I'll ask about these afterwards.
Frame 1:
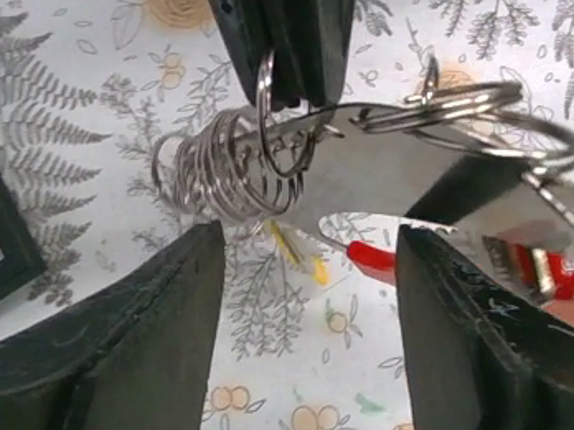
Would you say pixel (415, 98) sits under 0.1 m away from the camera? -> Nope.
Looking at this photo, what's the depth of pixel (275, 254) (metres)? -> 0.318 m.
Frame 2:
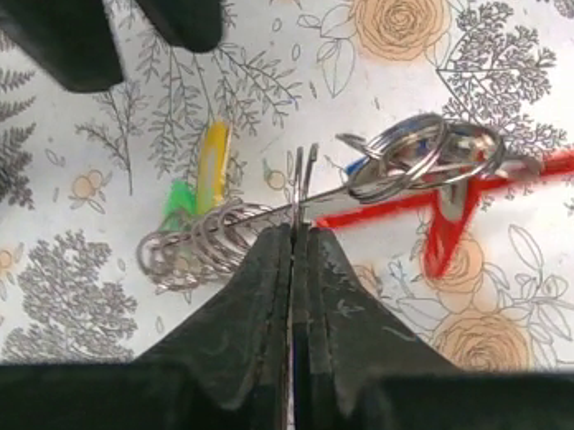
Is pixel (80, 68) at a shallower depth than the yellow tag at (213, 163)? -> Yep.
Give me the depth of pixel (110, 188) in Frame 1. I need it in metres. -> 0.336 m.
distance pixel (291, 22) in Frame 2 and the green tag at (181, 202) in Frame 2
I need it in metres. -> 0.093 m.
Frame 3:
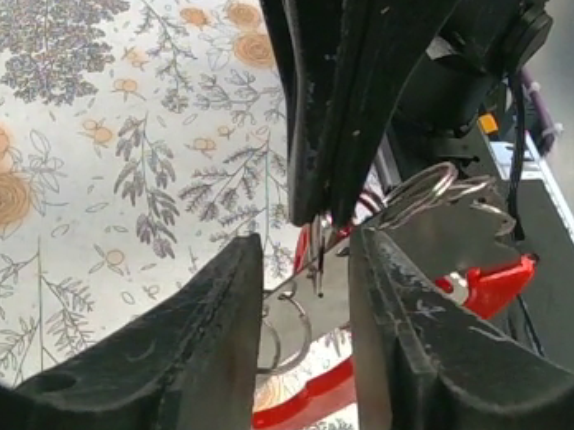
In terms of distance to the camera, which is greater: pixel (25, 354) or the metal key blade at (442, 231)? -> Pixel (25, 354).
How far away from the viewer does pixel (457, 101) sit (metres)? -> 0.464 m.
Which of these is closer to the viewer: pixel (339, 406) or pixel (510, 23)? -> Pixel (339, 406).
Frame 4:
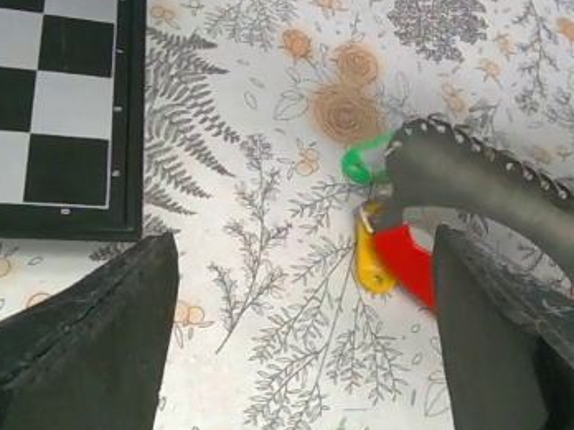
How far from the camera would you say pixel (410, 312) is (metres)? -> 0.363 m.
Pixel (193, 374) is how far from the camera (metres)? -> 0.318 m.
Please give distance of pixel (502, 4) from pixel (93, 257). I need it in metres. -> 0.342 m.
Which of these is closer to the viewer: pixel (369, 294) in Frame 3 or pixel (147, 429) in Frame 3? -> Pixel (147, 429) in Frame 3.
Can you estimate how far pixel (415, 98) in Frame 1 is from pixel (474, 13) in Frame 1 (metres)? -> 0.052 m.
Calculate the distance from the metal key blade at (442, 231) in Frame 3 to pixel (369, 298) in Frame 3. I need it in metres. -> 0.067 m.
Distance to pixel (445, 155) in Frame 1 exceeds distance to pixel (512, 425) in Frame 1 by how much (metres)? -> 0.048 m.
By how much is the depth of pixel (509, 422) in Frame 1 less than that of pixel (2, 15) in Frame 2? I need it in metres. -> 0.053 m.
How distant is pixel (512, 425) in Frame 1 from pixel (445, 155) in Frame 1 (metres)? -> 0.055 m.
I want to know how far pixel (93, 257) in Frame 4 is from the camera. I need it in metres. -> 0.329 m.
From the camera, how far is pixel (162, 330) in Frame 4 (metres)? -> 0.139 m.
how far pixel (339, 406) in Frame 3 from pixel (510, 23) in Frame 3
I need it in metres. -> 0.258 m.
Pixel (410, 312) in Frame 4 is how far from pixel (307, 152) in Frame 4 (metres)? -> 0.101 m.
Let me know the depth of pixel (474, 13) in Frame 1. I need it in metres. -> 0.329 m.
